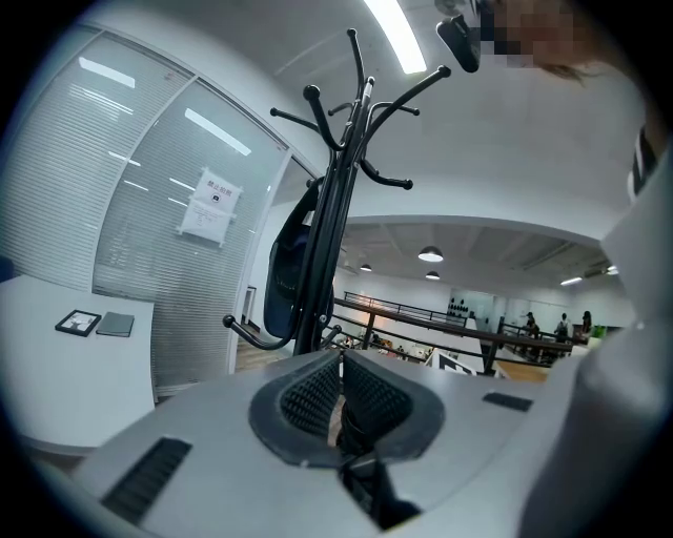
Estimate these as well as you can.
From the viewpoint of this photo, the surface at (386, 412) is 0.06 meters away.
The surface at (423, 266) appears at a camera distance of 3.83 meters.
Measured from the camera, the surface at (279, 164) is 1.32 meters away.
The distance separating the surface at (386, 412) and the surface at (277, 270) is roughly 0.23 meters.
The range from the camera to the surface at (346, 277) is 4.83 meters.
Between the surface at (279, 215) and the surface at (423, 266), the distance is 3.59 meters.
